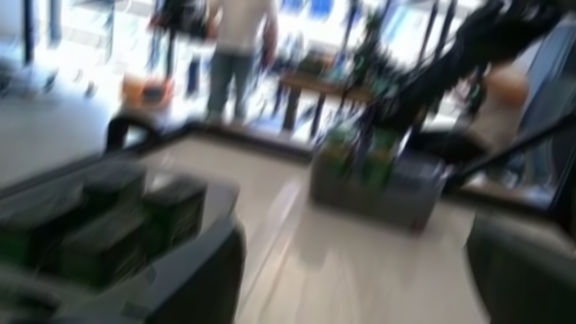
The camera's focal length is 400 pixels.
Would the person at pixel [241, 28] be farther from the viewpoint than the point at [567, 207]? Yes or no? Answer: Yes.
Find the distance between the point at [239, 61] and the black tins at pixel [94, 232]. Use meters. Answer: Roughly 2.52 meters.
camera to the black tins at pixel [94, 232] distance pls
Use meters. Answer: Roughly 0.27 meters.
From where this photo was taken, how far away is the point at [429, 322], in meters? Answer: Roughly 0.34 meters.
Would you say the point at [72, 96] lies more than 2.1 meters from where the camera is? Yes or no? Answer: Yes.
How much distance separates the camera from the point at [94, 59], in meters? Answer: Roughly 3.85 meters.
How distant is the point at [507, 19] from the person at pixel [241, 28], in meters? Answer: Roughly 2.32 meters.
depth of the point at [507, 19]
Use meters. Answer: Roughly 0.45 meters.
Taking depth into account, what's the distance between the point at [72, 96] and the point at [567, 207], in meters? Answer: Roughly 3.90 meters.
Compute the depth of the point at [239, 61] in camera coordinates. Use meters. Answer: Roughly 2.69 meters.
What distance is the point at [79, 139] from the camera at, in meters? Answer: Roughly 2.78 meters.
